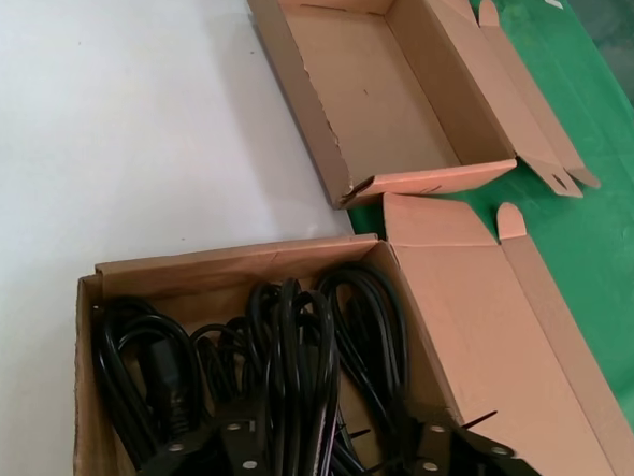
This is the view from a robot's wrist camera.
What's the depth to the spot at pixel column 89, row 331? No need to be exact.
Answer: 21 centimeters
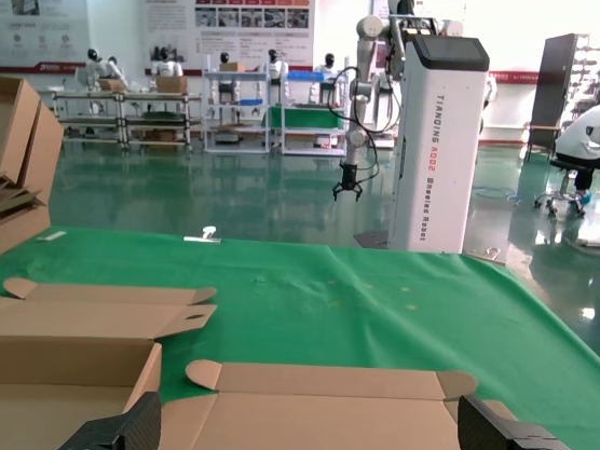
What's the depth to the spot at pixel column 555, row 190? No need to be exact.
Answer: 395 centimeters
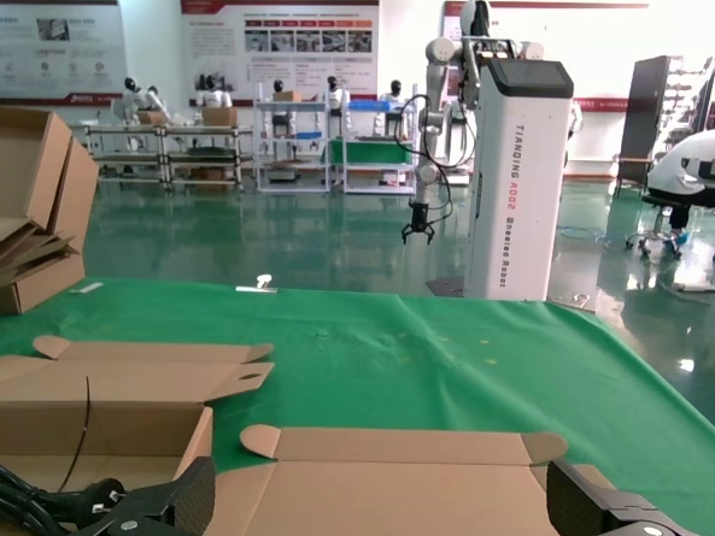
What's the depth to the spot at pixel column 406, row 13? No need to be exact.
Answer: 573 centimeters
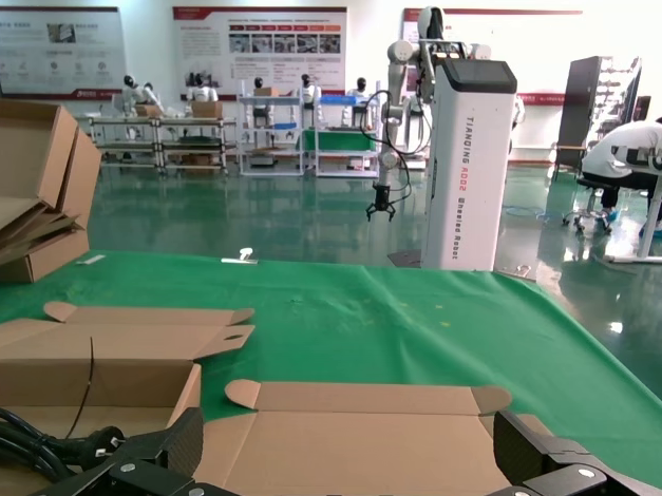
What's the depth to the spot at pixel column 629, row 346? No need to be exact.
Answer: 190 centimeters
